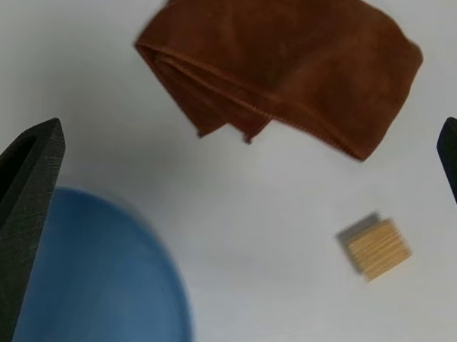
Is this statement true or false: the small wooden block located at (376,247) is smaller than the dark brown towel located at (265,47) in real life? true
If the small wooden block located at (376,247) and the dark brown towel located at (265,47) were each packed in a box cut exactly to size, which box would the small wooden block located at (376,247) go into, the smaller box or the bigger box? the smaller box
